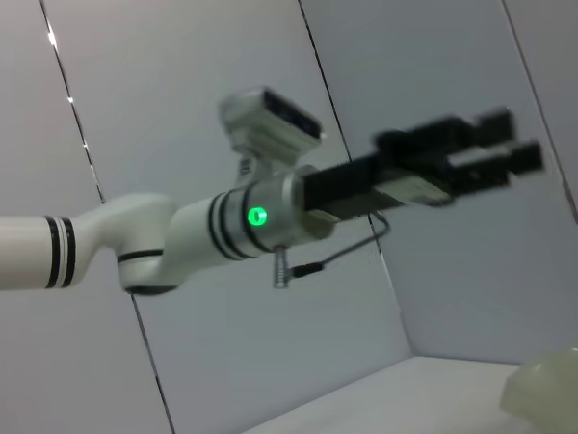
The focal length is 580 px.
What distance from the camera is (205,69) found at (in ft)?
3.043

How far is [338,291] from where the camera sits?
0.949m

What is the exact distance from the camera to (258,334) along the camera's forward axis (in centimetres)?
89.5

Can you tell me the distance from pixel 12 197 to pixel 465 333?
656mm

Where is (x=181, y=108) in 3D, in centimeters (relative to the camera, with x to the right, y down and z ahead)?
(-16.6, -16.7, 90.5)

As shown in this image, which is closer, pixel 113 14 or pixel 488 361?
pixel 488 361

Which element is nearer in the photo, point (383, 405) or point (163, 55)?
point (383, 405)

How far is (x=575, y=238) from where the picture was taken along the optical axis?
625 mm

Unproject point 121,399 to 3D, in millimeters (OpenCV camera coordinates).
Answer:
(-230, 252, 814)

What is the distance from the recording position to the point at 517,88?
2.097 feet

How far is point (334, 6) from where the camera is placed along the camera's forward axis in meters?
0.911

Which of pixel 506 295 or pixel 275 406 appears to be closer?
pixel 506 295

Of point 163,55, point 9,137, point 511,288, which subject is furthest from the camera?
point 163,55

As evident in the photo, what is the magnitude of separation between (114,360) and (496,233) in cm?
54.0

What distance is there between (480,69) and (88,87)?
547 mm

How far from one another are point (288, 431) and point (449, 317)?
0.285 metres

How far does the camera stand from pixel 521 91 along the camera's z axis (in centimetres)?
63.5

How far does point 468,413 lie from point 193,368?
0.398 meters

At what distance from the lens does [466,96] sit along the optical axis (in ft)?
2.328

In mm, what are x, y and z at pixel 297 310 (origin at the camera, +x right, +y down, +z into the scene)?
(13, 147, 921)

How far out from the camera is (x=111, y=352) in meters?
0.819

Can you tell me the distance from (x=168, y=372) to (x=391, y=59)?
0.547 m

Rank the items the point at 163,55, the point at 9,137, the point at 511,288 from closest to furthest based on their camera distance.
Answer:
the point at 511,288 → the point at 9,137 → the point at 163,55
